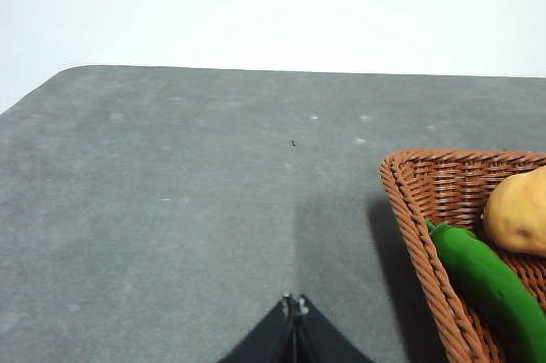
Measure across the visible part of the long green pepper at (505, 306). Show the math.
Physical size ≈ 2.9 cm
Edges: (485, 319), (529, 292)
Size in pixels = √((529 − 485)² + (319 − 292)²) = 52 px
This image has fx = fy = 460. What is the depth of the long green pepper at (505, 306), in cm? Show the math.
Depth = focal length × physical size / size in pixels = 460 × 2.9 / 52 = 25.7 cm
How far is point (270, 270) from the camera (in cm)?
32.8
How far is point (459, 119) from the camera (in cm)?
58.9
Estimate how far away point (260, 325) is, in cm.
11.0
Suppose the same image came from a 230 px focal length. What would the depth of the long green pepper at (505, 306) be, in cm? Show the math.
Depth = focal length × physical size / size in pixels = 230 × 2.9 / 52 = 12.8 cm
